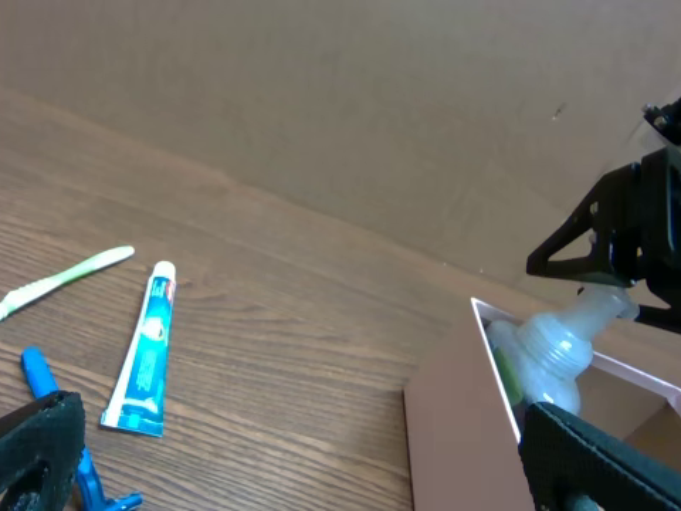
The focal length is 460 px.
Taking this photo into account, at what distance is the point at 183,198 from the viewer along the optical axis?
1.609 feet

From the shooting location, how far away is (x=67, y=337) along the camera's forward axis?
0.28m

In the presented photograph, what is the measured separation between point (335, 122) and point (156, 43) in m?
0.23

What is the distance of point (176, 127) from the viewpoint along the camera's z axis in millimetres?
556

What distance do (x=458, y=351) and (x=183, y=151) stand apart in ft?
1.38

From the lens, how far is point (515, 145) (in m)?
0.58

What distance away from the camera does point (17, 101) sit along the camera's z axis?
1.662 ft

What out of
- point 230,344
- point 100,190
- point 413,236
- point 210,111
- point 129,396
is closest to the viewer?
point 129,396

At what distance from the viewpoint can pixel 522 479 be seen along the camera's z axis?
22.2cm

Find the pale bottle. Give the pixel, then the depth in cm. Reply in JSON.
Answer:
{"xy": [551, 356], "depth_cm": 28.1}

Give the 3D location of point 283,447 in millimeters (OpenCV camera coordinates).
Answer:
(-37, 122, 288)

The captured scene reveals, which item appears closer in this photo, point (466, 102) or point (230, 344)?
point (230, 344)

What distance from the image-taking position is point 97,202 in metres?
0.41

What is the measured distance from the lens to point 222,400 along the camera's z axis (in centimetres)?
29.6

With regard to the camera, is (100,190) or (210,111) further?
(210,111)

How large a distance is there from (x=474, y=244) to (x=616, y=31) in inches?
11.29

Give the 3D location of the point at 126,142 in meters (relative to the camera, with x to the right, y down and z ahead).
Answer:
(-0.260, -0.138, 0.541)

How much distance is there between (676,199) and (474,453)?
0.17 metres
